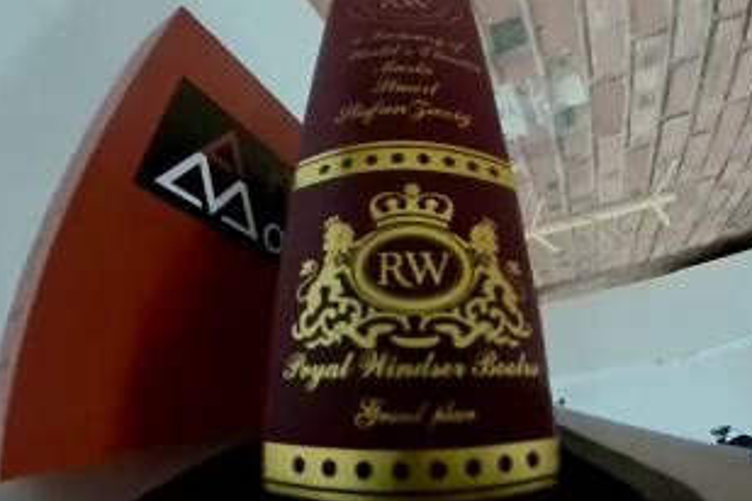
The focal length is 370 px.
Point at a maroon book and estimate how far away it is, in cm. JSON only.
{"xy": [407, 353], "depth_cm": 8.7}
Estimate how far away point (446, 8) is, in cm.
12.7
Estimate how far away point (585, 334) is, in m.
1.045
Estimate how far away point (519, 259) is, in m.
0.105
